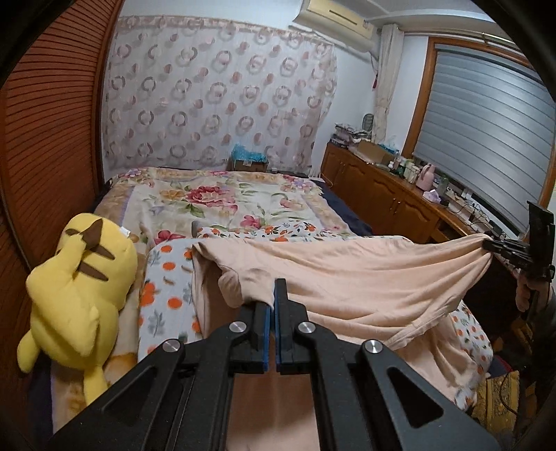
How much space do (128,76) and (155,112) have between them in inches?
18.44

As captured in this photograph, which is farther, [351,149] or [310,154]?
[310,154]

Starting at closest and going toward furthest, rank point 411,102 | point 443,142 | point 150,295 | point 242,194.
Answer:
1. point 150,295
2. point 242,194
3. point 443,142
4. point 411,102

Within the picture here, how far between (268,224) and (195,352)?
88.8cm

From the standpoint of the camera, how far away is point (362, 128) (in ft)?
6.935

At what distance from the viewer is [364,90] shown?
73.94 inches

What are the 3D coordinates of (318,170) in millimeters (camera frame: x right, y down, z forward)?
(519, -710, 2341)

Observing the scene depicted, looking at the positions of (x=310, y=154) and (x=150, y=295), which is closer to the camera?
(x=150, y=295)

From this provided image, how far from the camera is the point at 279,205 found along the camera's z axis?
1134 millimetres

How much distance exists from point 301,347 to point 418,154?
2198mm

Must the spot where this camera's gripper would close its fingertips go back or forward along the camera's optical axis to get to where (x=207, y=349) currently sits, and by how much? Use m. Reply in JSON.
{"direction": "back", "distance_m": 0.067}

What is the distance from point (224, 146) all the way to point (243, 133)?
0.215 metres

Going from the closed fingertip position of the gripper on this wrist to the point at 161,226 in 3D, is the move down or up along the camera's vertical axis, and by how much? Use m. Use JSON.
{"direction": "up", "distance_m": 0.062}

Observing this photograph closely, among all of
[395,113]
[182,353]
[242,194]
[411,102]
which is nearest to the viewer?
[182,353]

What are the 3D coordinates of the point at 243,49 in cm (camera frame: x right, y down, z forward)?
(-25.5, -161.0, 135.6)

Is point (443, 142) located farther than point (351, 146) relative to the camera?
No

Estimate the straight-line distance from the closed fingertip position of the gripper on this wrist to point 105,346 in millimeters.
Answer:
440

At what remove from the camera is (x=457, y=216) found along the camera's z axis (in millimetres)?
1158

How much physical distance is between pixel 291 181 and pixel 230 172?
1.354ft

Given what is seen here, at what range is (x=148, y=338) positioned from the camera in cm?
20.4

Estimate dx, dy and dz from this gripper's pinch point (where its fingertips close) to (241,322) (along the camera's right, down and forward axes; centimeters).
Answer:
(-1.2, 0.1, -5.1)

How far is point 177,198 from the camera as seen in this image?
0.980m

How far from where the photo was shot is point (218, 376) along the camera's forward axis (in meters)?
0.052

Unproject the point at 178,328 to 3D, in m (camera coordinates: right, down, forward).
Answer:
(-0.116, 0.118, 0.228)

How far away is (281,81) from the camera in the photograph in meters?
1.636

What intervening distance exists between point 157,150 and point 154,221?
4.117 ft

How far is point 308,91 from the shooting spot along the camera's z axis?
1752 millimetres
